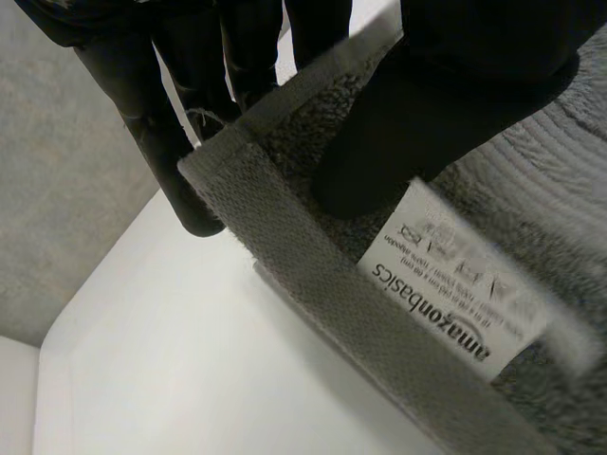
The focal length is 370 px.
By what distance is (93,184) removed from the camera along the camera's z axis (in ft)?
1.84

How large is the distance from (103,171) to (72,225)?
0.309 feet

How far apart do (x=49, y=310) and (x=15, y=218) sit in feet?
0.49

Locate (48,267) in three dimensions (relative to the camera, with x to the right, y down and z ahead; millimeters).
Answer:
(-386, 56, 557)

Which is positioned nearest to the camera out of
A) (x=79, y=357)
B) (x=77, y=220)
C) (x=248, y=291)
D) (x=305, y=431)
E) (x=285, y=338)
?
(x=305, y=431)

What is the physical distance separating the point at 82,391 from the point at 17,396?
0.386 ft

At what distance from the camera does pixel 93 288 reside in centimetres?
54.8

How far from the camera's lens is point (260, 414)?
248 millimetres

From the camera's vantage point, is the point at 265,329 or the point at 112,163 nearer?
the point at 265,329

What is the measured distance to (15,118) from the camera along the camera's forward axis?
0.49 metres

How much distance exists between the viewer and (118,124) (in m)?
0.56

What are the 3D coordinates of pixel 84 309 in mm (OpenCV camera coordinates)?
(-312, 112, 524)

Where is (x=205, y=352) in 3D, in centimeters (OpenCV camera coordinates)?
(-8.6, 10.6, 32.4)

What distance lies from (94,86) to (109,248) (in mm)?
245

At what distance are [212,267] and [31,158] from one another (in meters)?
0.33

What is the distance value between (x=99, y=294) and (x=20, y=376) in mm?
136

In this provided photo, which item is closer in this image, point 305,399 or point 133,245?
point 305,399

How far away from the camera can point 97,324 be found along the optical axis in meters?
0.48

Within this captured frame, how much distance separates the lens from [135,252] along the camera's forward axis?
0.53m

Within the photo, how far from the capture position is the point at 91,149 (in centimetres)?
54.8

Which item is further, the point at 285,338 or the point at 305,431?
the point at 285,338

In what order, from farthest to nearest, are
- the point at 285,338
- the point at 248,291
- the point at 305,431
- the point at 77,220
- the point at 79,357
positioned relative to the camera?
1. the point at 77,220
2. the point at 79,357
3. the point at 248,291
4. the point at 285,338
5. the point at 305,431

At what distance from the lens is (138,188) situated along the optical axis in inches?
23.47
